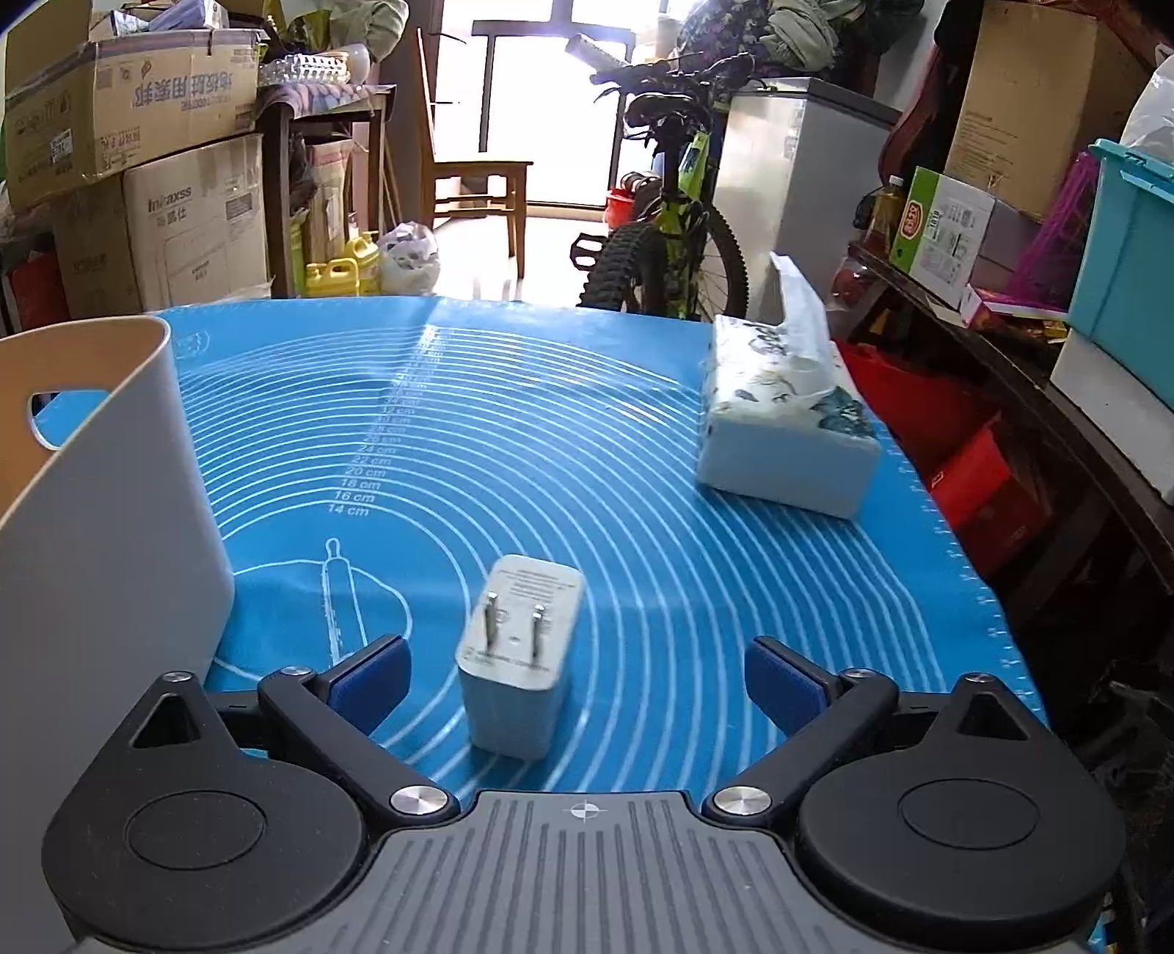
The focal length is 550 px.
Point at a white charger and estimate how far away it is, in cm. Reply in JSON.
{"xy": [518, 657], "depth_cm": 14.1}
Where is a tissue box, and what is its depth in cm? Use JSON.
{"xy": [786, 434], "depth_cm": 25.1}
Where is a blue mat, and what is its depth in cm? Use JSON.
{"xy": [588, 441], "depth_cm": 30.4}
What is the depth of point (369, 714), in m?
0.106
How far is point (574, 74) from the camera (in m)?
2.180
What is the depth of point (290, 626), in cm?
19.3
